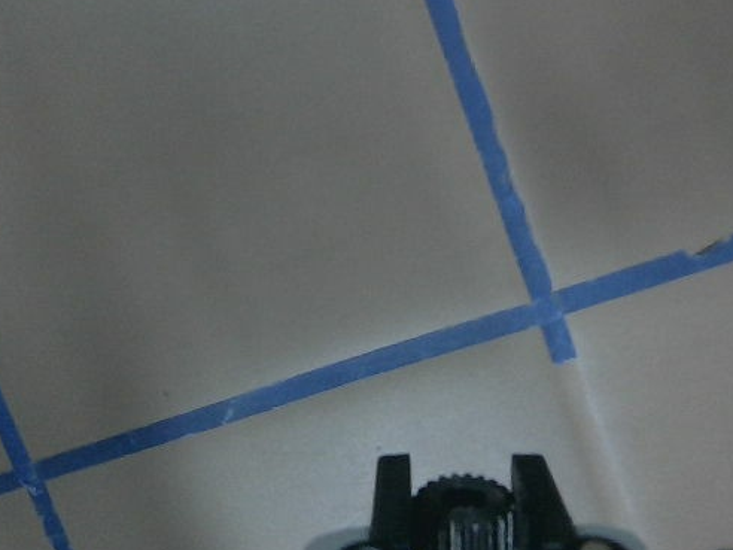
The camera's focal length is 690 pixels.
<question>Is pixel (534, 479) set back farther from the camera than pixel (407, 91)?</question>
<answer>no</answer>
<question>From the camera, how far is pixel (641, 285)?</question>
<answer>approx. 25.6 centimeters</answer>
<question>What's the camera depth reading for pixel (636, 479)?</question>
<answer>approx. 26.8 centimeters</answer>
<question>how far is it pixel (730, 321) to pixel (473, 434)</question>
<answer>approx. 10.8 centimeters</answer>
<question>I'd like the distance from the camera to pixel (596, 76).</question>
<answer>approx. 24.7 centimeters</answer>
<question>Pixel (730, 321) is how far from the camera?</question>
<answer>approx. 25.1 centimeters</answer>
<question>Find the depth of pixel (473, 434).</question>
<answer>approx. 27.9 centimeters</answer>
